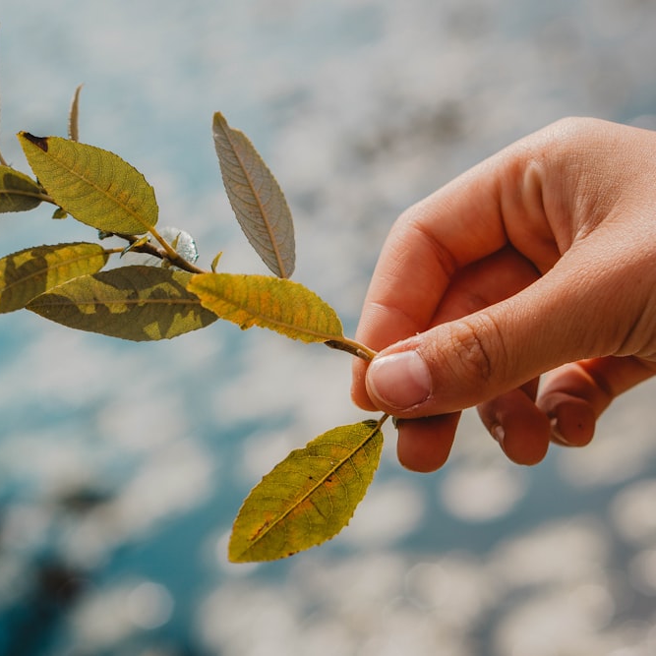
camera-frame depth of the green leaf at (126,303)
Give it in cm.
15.2 cm.
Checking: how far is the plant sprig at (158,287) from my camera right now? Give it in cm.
I'd estimate 15.5 cm.
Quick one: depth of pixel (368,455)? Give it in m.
Pixel (368,455) sits about 0.164 m away.
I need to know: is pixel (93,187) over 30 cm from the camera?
No
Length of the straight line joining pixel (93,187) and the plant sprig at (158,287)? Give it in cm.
My estimate is 2.4 cm.
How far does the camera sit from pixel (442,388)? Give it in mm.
It's roughly 179 mm from the lens.
